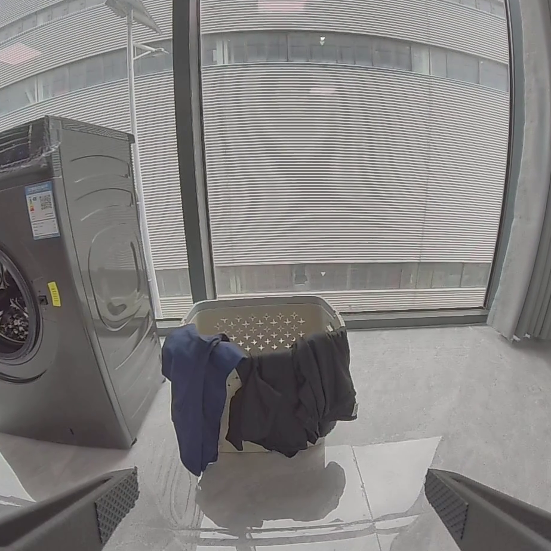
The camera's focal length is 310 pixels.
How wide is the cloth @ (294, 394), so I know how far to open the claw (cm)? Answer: 27.4
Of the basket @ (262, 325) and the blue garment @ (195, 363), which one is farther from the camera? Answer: basket
